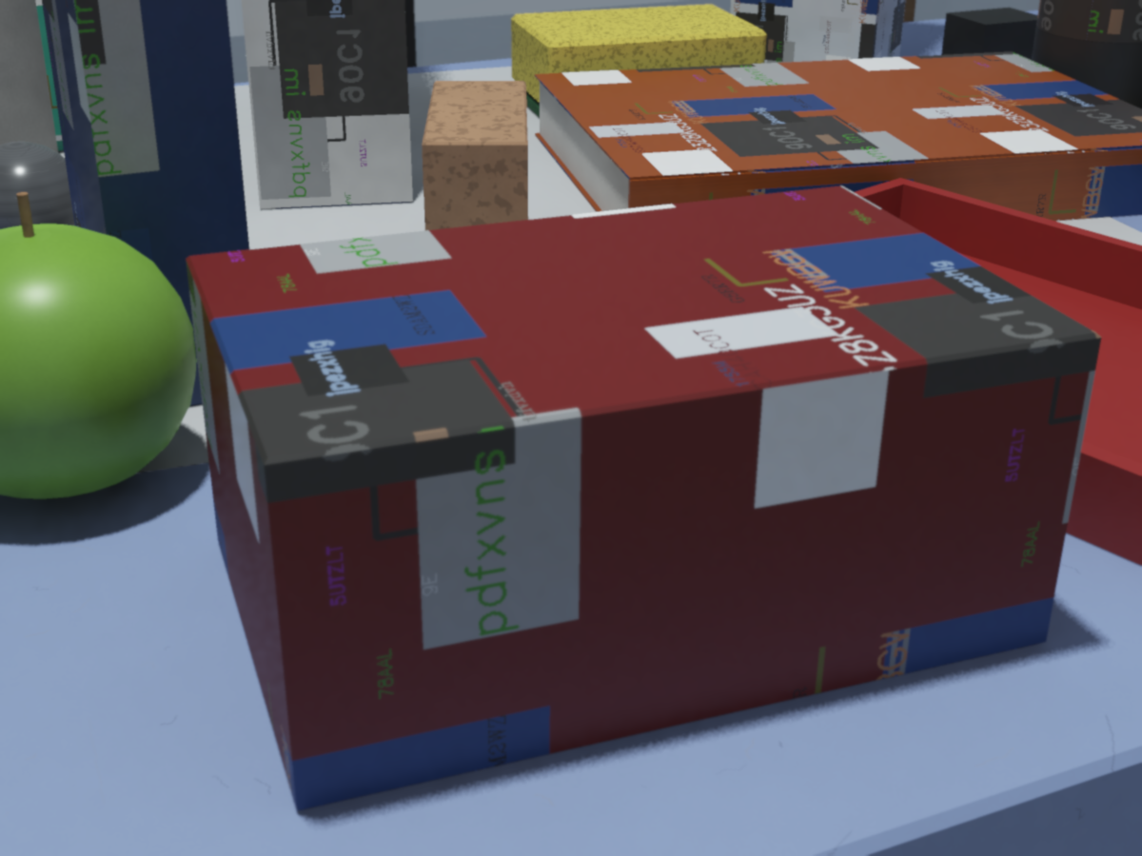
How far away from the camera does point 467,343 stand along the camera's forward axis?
27.3 centimetres

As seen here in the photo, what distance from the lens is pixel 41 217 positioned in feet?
1.62

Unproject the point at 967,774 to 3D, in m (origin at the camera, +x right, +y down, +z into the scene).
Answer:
(0.073, 0.064, 0.274)

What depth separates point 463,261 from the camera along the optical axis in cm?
31.2

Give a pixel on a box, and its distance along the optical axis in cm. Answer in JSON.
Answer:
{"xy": [622, 473], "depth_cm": 25.6}

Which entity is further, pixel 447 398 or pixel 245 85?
pixel 245 85

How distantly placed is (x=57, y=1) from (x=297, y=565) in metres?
0.22

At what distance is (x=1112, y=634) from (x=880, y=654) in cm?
5.6

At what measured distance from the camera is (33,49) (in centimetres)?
53.2

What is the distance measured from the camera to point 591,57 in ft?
2.17

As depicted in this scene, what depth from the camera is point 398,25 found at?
54.2 cm

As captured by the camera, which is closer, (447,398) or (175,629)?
(447,398)

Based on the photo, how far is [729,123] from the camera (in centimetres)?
57.8

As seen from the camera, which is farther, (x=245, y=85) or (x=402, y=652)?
(x=245, y=85)

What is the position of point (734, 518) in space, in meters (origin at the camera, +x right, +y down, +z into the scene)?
(0.029, 0.016, 0.269)

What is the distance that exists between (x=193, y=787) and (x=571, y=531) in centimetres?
8.4

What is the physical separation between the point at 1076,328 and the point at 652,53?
42.1 cm

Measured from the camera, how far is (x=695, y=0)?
5653 millimetres
